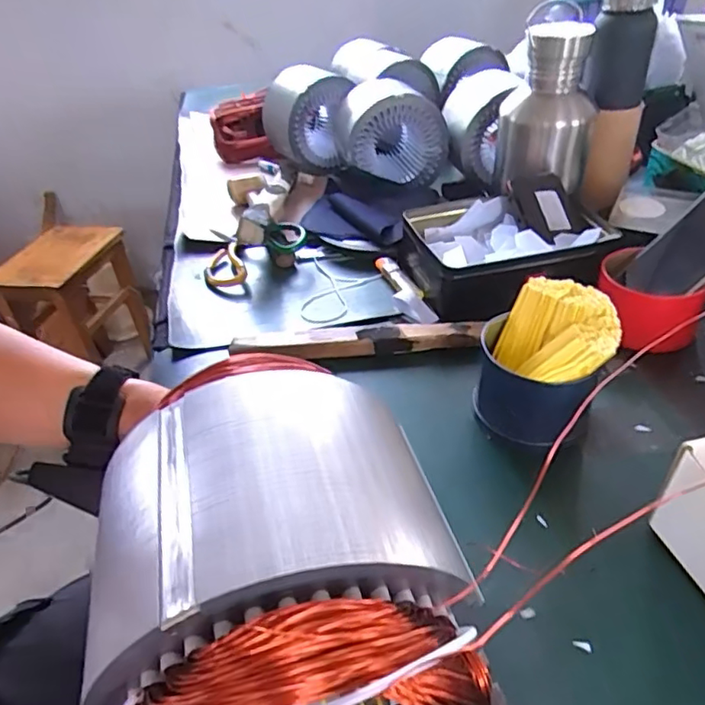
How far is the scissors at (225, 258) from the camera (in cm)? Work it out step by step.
Edges: (229, 238), (229, 288)
Physical size across the view ≈ 6.5 cm
Size in pixels = 288 − 238 = 50 px
Focal length ≈ 570 px
Depth = focal length × physical size ÷ size in pixels = 570 × 6.5 ÷ 50 = 74.1 cm
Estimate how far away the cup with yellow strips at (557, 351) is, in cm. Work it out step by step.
Edges: (592, 286), (495, 433)
Physical size across the view ≈ 14.9 cm
Size in pixels = √((592 − 495)² + (433 − 286)²) = 176 px
Depth = focal length × physical size ÷ size in pixels = 570 × 14.9 ÷ 176 = 48.3 cm
